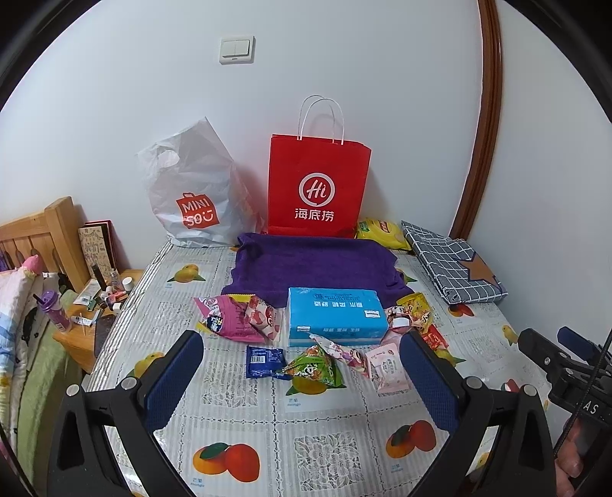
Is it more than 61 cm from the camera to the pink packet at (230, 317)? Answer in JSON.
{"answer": false}
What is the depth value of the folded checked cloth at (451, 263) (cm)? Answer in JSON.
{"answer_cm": 59.0}
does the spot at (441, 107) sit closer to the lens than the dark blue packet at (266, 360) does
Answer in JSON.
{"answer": false}
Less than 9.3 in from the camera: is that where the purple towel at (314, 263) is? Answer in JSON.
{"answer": false}
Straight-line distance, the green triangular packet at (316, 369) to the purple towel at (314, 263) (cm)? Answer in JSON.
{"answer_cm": 29.3}
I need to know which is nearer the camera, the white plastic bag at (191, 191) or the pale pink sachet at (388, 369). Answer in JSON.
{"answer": "pale pink sachet"}
